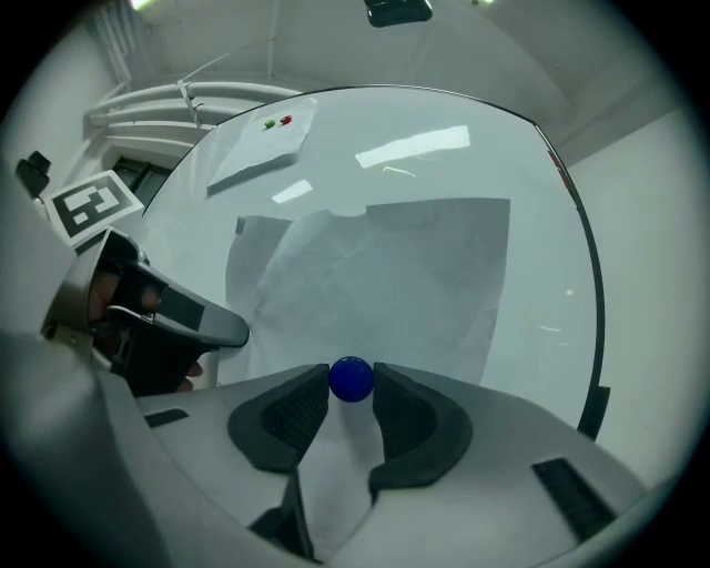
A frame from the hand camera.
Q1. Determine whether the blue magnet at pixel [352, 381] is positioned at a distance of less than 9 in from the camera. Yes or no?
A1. yes

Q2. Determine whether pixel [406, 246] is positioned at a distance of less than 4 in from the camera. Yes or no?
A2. no

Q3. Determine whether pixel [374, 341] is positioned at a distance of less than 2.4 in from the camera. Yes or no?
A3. no

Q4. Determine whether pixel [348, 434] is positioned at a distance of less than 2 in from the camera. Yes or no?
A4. no

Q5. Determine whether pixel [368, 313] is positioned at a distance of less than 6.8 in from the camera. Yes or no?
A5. yes

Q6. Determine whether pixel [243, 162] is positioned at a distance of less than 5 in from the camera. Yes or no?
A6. no

